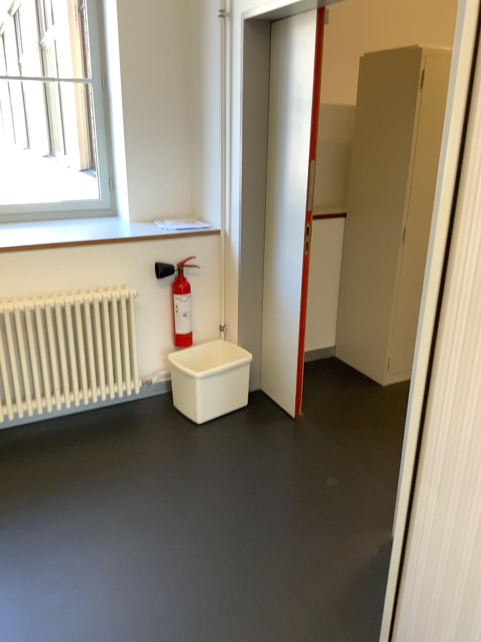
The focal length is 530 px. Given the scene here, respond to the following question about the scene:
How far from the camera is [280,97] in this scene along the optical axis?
2594 millimetres

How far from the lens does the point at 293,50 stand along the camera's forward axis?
249 centimetres

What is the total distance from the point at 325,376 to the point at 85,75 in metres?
2.38

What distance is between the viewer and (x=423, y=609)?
1.32m

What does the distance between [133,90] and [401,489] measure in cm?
262

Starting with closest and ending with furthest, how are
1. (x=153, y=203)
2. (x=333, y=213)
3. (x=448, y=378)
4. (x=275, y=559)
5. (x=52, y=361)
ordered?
(x=448, y=378)
(x=275, y=559)
(x=52, y=361)
(x=153, y=203)
(x=333, y=213)

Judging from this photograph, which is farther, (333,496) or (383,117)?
(383,117)

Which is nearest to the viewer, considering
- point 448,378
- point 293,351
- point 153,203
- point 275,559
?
point 448,378

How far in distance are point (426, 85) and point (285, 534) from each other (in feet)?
7.50

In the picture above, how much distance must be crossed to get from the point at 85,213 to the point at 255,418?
65.5 inches

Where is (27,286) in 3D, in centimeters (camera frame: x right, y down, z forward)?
(-106, -14, 268)

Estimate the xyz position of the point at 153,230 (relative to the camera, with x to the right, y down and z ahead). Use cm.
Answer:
(-48, -46, 298)

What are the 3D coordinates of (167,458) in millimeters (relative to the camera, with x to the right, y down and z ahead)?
(-346, 699, 2578)

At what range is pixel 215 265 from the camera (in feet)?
10.3

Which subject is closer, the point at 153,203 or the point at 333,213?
the point at 153,203

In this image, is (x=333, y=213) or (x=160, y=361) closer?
(x=160, y=361)

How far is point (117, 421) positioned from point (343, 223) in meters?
1.86

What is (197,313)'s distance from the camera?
3.19 m

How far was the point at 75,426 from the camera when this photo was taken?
9.34ft

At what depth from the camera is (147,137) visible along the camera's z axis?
3176 millimetres

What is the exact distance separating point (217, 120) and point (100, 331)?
4.30 ft

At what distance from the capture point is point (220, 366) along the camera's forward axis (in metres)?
2.88

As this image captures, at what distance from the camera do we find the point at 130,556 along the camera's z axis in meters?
1.99
